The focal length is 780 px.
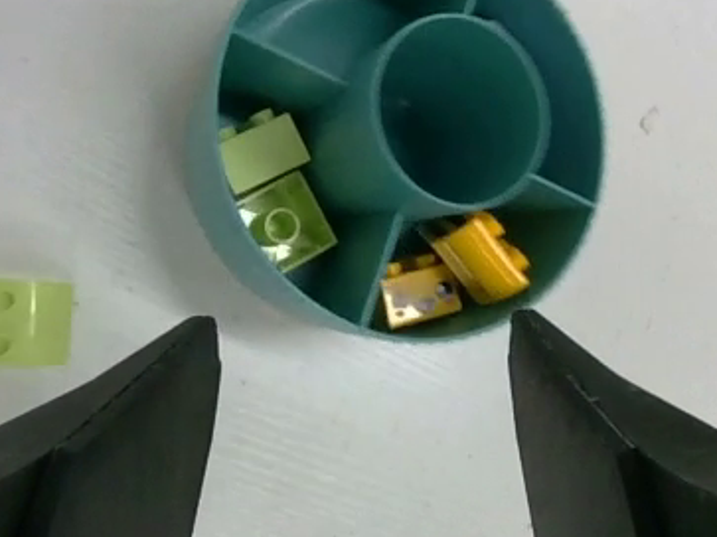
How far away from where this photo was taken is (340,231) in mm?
302

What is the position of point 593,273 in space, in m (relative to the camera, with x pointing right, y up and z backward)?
(0.122, -0.002, -0.402)

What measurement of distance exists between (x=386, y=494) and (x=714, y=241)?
233 mm

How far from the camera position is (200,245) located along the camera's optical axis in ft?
1.092

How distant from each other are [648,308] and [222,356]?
0.746 feet

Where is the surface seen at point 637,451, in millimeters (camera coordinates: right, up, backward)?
(29, -19, -80)

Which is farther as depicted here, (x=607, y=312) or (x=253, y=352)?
(x=607, y=312)

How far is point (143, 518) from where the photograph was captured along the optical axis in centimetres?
10.7

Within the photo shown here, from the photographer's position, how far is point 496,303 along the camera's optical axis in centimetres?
28.8

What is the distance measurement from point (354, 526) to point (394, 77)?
19.6 cm

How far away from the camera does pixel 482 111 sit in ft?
0.927

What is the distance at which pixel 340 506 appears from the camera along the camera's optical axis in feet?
1.150

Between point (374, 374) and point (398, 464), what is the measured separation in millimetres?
43

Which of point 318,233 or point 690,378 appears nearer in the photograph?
point 318,233

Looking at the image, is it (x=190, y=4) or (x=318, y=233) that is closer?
(x=318, y=233)

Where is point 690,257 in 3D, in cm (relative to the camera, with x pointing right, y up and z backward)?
(18.4, 0.6, -42.4)

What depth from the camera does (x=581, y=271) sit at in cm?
39.9

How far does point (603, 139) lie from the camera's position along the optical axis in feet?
0.953

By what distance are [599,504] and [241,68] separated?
0.702 ft

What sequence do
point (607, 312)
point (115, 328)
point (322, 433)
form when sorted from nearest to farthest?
point (115, 328)
point (322, 433)
point (607, 312)

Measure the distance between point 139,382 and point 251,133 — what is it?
18.3 centimetres

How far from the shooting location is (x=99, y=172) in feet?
1.047

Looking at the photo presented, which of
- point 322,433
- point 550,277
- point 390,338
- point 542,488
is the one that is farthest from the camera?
point 322,433
